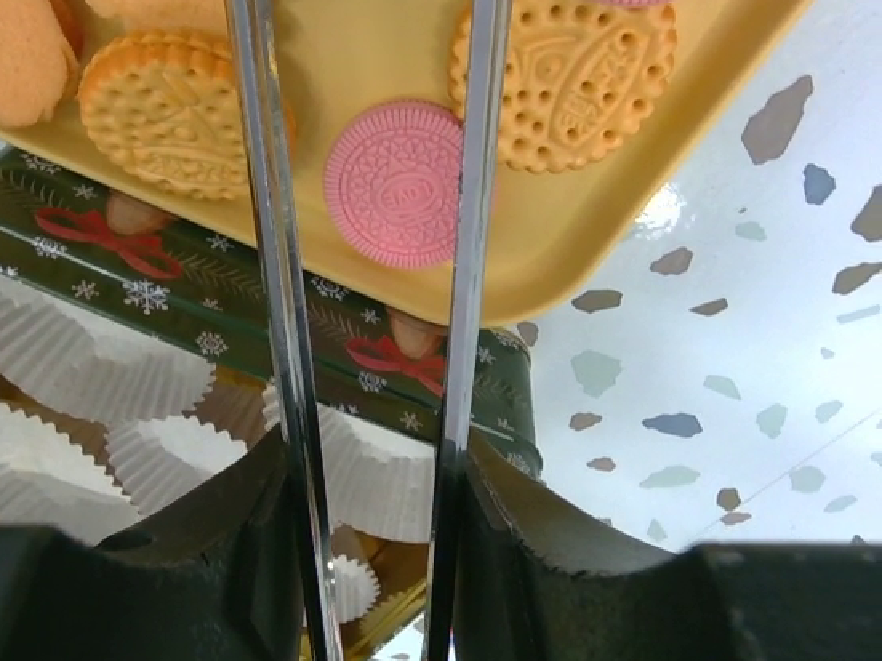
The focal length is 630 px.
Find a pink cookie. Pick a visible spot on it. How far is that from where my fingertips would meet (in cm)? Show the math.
Where the fingertips would meet: pixel (376, 421), depth ≈ 14.9 cm
Pink cookie: pixel (396, 159), depth ≈ 15.6 cm
Forward = object depth − fingertip depth = 15.6 − 14.9 = 0.7 cm
Right of the fingertips ≈ 0.5 cm
Down from the fingertips ≈ -6.4 cm
Total distance = √(forward² + right² + down²) = √(0.7² + 0.5² + (-6.4)²) = 6.5 cm
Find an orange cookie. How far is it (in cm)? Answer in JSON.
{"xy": [588, 64], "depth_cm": 13.1}
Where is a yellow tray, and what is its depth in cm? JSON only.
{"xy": [364, 16], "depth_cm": 14.1}
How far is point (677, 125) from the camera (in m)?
0.142
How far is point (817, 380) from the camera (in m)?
0.195
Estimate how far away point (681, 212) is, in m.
0.165
